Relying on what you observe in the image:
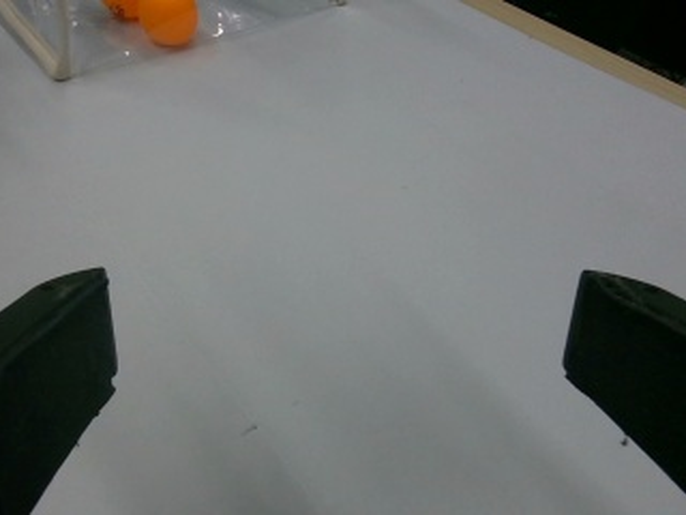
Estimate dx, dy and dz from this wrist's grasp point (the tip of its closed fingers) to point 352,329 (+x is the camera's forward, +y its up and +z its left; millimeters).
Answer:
(85, -24, -6)

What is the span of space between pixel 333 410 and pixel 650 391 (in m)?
0.117

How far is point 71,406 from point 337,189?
7.71 inches

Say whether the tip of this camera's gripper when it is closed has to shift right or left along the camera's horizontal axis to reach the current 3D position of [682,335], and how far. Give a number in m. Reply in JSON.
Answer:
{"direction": "right", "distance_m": 0.050}

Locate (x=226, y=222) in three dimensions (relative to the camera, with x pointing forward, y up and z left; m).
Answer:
(0.224, 0.017, 0.057)

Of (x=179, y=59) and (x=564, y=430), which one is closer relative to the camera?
(x=564, y=430)

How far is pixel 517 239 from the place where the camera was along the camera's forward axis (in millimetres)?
248

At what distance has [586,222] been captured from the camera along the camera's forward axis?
10.43 inches

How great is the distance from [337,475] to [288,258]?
9.6cm

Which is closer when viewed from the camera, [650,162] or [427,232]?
[427,232]

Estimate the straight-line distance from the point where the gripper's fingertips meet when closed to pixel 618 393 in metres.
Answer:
0.059

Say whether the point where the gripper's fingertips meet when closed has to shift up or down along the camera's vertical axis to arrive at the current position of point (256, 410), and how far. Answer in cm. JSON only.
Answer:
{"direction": "down", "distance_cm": 5.0}

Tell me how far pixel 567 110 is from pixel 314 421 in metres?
0.284

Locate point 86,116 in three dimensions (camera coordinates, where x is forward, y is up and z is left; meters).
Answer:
(0.258, 0.082, 0.149)

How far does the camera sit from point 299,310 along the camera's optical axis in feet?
0.654

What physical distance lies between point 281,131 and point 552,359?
185mm

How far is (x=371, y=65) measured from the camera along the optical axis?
339 mm

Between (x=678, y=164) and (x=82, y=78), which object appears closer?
(x=82, y=78)

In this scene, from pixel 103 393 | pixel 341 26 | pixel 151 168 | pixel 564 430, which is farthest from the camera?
pixel 341 26

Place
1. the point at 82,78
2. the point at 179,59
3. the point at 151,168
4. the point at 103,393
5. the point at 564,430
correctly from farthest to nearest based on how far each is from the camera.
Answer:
the point at 179,59 > the point at 82,78 > the point at 151,168 > the point at 564,430 > the point at 103,393

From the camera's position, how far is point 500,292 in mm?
223

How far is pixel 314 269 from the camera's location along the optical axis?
8.45 inches

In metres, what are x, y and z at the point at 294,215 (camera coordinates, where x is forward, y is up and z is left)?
(0.234, 0.021, 0.025)

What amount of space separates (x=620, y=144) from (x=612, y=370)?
0.939ft

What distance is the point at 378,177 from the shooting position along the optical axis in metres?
0.262

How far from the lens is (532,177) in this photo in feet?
0.930

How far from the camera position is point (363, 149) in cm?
27.6
